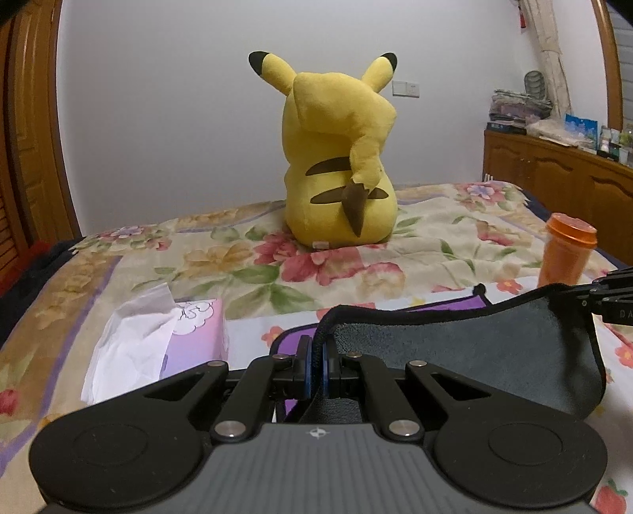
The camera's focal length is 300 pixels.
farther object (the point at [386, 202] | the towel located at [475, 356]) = point at [386, 202]
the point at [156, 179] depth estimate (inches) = 51.7
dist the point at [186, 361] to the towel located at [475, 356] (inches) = 8.8
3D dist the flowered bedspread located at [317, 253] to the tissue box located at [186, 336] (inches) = 12.7
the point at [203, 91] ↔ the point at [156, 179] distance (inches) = 20.2
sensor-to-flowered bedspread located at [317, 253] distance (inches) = 20.7
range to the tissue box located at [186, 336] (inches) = 9.4
